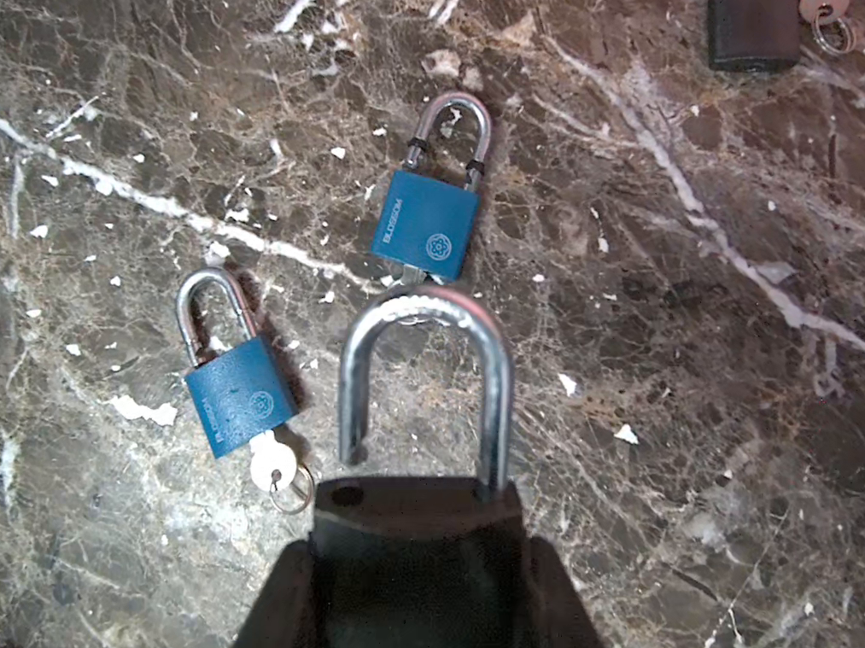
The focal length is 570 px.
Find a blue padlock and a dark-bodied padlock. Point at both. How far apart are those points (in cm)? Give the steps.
Blue padlock: pixel (236, 385), depth ≈ 23.2 cm
Dark-bodied padlock: pixel (749, 15), depth ≈ 22.8 cm
Difference in the image plane ≈ 24.7 cm
Depth difference = 23.2 − 22.8 = 0.4 cm
Straight-line distance = √(difference in the image plane² + depth difference²) = √(24.7² + 0.4²) = 24.7 cm
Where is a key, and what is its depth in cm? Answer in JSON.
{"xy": [822, 4], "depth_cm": 23.3}
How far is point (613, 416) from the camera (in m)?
0.23
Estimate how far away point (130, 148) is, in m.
0.27
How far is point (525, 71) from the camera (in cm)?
24.9
